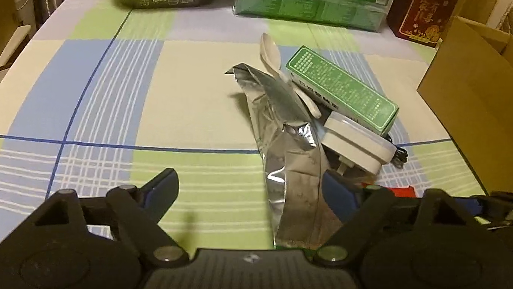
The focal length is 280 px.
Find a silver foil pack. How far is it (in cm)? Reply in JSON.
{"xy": [295, 163], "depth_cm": 17.7}
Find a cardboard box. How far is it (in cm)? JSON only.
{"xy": [487, 63], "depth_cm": 23.5}
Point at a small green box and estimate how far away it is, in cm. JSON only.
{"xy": [326, 81], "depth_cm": 25.0}
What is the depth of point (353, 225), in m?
0.072
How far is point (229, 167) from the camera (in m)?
0.232
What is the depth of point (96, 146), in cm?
22.1
